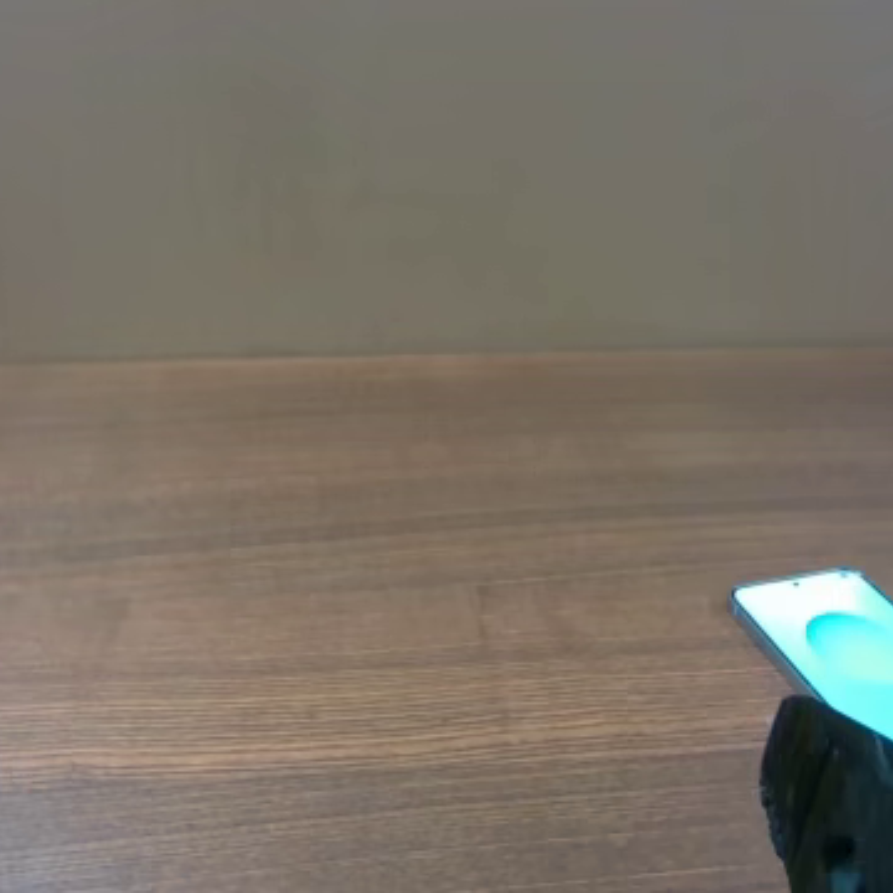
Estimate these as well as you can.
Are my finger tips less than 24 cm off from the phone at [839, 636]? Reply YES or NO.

NO.

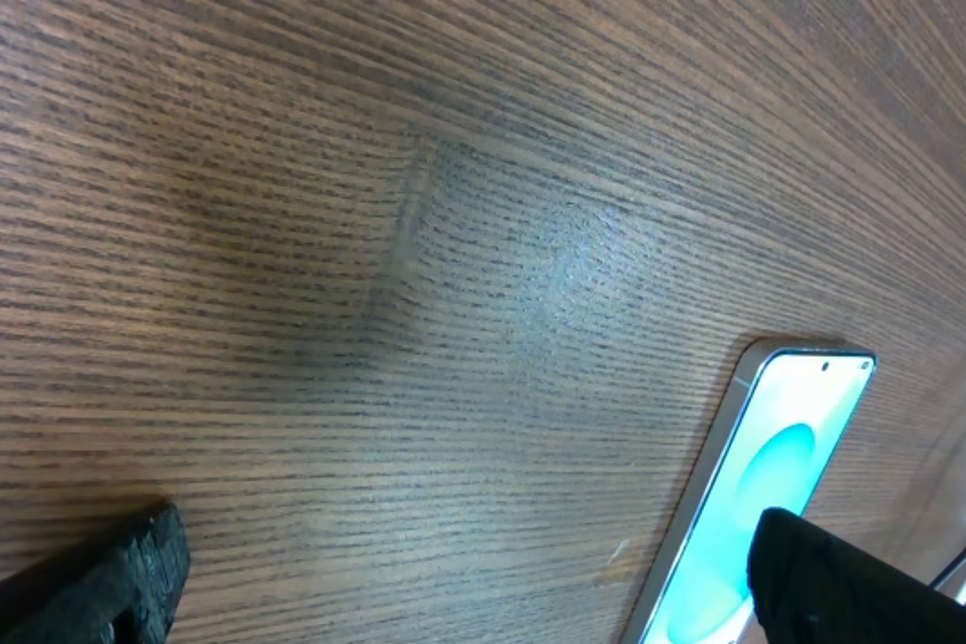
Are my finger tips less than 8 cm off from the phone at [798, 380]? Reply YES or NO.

NO.

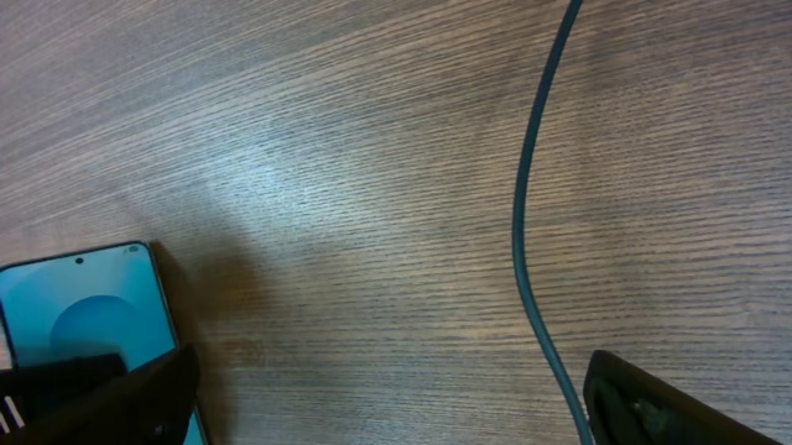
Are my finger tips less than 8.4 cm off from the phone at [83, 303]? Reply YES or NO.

NO.

